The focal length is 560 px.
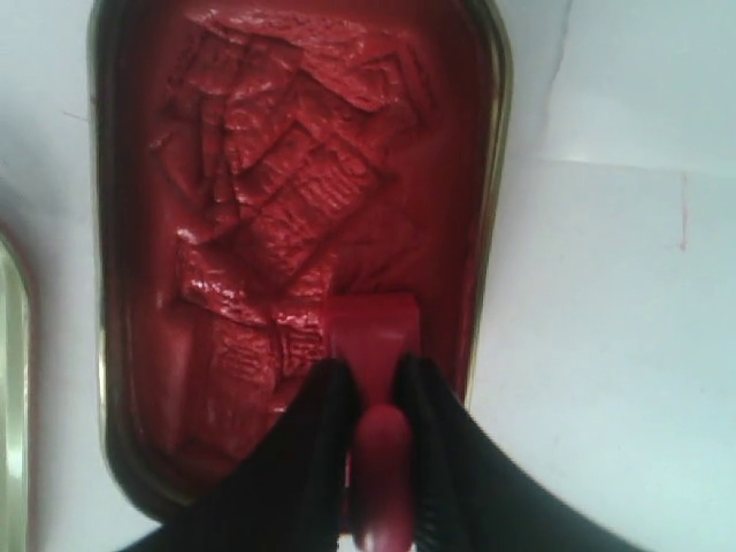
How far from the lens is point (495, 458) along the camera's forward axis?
8.0 cm

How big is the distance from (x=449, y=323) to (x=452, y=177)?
0.036 m

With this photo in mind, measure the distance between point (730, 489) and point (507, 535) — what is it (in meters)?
0.146

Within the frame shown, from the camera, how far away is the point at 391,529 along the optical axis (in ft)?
0.314

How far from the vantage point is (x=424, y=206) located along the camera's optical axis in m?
0.134

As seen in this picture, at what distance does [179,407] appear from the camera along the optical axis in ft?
0.463

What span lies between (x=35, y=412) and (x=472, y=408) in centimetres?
11.8

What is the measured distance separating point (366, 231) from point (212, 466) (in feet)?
0.232

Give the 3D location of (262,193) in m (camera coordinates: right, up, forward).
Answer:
(-0.024, 0.013, 0.133)

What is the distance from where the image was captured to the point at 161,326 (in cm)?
13.6

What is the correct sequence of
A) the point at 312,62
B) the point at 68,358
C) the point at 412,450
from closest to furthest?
the point at 412,450 → the point at 312,62 → the point at 68,358

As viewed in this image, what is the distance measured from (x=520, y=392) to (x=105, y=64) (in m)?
0.131

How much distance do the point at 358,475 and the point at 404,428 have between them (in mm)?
11

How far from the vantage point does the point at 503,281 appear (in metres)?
0.151

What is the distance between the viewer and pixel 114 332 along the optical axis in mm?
131

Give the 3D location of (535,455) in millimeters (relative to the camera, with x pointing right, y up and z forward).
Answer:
(48, -59, 163)

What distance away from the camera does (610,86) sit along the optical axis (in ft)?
0.462

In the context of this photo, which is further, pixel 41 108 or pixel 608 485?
pixel 608 485

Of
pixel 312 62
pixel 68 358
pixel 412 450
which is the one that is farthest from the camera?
pixel 68 358

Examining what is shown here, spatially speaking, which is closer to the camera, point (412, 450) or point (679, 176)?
point (412, 450)

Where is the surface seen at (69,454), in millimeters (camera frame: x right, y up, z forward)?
(-82, -56, 158)

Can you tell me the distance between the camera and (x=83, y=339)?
0.151m
